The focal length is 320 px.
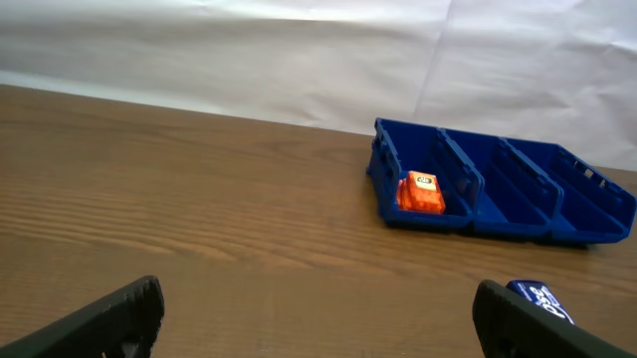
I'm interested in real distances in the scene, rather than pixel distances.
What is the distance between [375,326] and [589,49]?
23.41 inches

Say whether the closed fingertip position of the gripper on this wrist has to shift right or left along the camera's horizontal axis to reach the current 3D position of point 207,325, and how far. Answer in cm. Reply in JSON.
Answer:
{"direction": "left", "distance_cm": 8.3}

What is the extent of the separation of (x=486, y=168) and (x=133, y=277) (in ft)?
1.621

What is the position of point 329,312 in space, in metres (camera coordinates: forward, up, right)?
(0.282, -0.117, 0.016)

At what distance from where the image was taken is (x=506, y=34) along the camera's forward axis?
520 mm

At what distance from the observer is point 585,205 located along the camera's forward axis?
0.430m

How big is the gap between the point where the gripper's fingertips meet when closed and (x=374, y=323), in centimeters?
21.1

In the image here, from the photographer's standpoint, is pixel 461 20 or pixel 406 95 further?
pixel 406 95

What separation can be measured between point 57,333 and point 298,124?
0.563m

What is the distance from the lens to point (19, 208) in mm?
329

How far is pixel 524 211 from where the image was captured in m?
0.413

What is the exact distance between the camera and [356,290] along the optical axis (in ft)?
1.004

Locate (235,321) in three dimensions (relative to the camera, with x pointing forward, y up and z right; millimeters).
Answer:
(262, -115, -62)

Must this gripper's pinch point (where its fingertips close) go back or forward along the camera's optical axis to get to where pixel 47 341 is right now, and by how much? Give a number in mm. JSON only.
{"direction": "back", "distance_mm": 33}

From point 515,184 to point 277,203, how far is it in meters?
0.324

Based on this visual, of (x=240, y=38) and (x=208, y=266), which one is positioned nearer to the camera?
(x=208, y=266)

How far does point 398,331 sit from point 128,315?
0.810 feet

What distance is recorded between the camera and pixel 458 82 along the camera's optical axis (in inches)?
22.08

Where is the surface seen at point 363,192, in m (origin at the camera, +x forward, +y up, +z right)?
(0.454, -0.018, 0.073)

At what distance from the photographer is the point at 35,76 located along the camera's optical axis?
0.569 meters

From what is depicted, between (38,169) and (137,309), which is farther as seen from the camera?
(38,169)

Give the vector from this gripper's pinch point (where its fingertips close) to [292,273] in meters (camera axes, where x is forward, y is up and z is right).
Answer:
(0.216, -0.055, -0.019)

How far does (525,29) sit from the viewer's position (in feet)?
1.694

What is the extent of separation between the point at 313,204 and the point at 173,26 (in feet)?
1.248

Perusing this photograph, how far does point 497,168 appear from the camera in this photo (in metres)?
0.479

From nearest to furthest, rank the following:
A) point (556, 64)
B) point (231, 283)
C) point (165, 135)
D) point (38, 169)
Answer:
point (231, 283), point (38, 169), point (165, 135), point (556, 64)

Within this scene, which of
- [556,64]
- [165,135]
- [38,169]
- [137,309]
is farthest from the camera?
[556,64]
